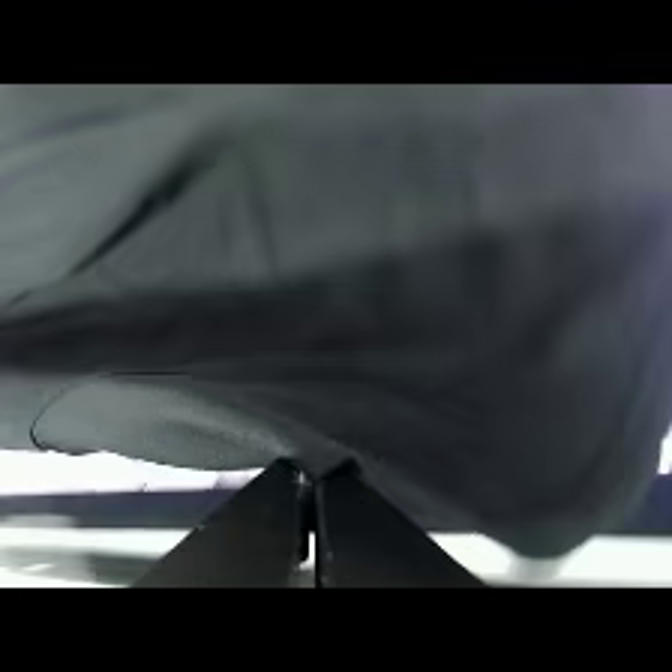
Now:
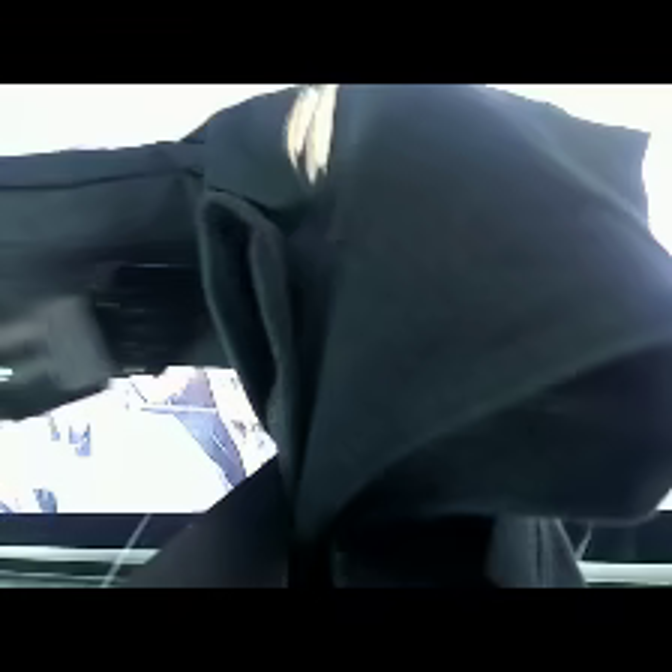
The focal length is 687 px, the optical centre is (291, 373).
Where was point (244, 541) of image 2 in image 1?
on the gripper
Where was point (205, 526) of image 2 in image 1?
on the gripper
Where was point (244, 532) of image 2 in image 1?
on the gripper
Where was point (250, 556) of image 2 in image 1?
on the gripper
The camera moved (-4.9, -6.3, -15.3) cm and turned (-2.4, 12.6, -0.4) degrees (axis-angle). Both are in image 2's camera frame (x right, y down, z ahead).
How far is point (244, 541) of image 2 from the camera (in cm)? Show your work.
In image 1: it moves with the camera, so can't triangulate
Depth by eye ≈ 11.2 cm
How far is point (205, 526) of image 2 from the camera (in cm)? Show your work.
In image 1: it moves with the camera, so can't triangulate
Depth by eye ≈ 11.7 cm
